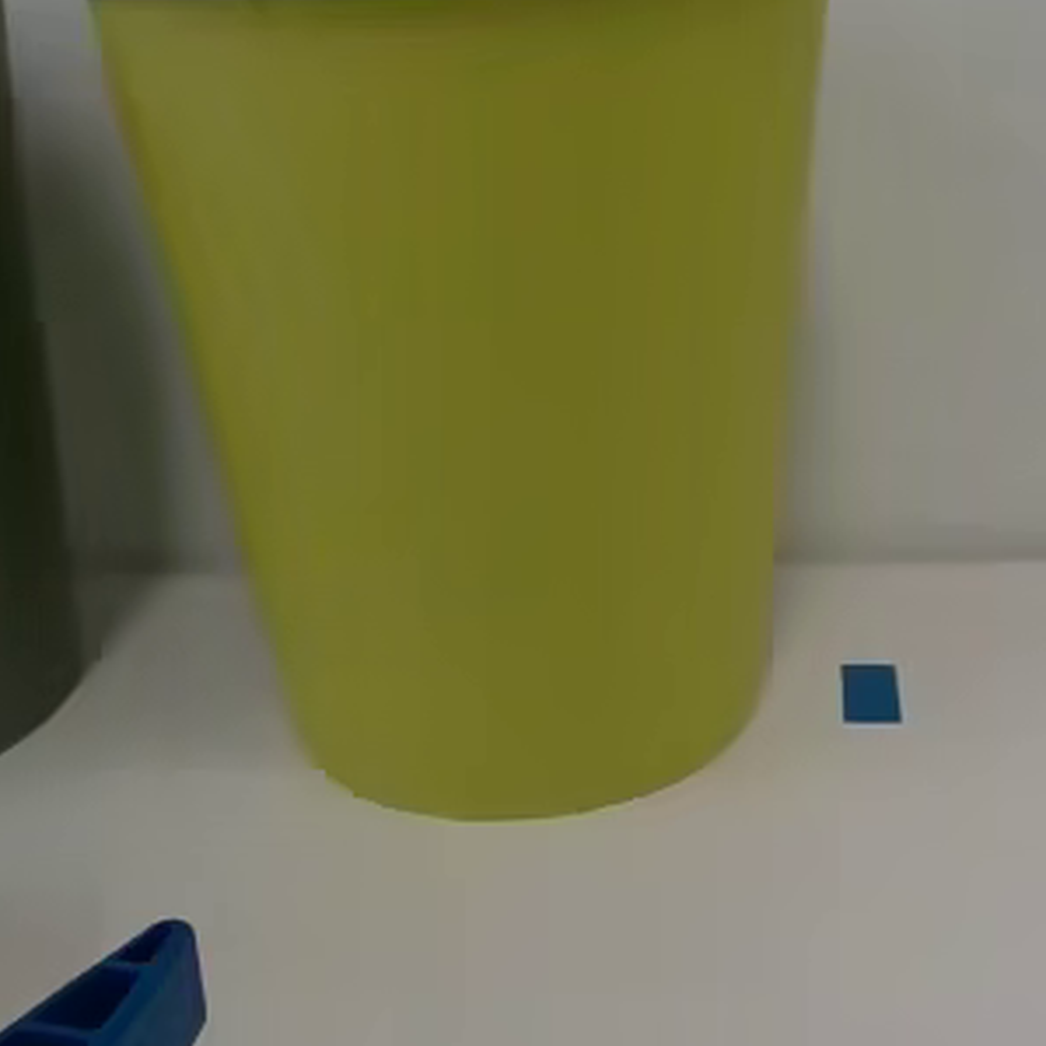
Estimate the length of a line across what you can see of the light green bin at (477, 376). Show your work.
True span: about 16.7 cm
Edge pixels: (199, 404), (793, 376)
Apparent span = sqrt((793 - 199)^2 + (404 - 376)^2) = 595 px
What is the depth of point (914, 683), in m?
0.469
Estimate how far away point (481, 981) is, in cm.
34.1
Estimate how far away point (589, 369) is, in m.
0.338
